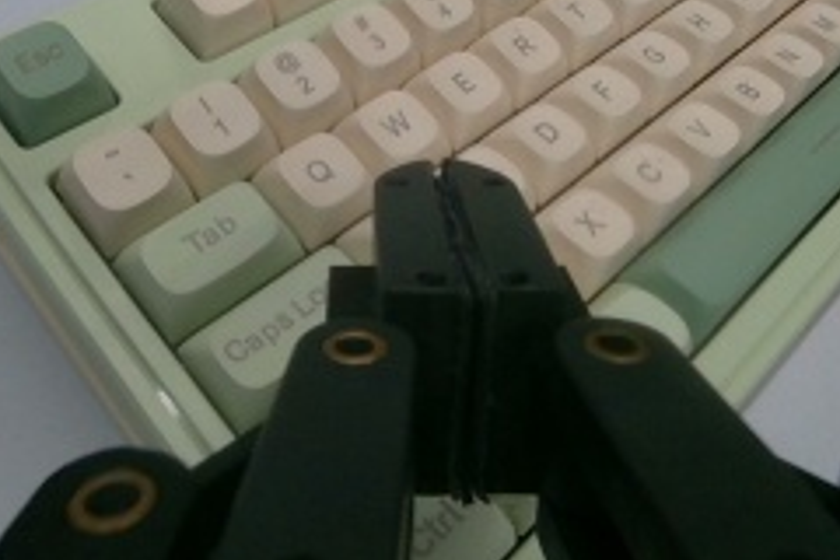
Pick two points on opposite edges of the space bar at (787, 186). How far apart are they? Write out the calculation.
True span: about 1.7 cm
Edge pixels: (753, 152), (814, 214)
Apparent span = sqrt((814 - 753)^2 + (214 - 152)^2) = 87 px
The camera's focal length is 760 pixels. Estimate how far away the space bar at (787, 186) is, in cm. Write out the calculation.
Distance = focal length * true span / apparent span = 760 * 1.7 / 87 = 14.9 cm
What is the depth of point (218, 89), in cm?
14.0
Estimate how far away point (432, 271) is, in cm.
7.6
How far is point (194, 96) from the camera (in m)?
0.138
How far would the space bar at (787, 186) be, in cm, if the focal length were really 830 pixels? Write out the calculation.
Distance = focal length * true span / apparent span = 830 * 1.7 / 87 = 16.2 cm
